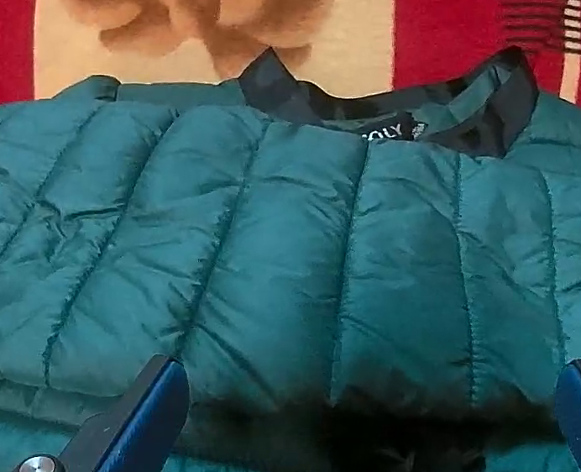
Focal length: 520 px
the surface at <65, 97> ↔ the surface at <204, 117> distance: 11 centimetres
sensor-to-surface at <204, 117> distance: 25 centimetres
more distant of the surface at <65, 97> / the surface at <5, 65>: the surface at <5, 65>
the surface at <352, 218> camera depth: 21 centimetres
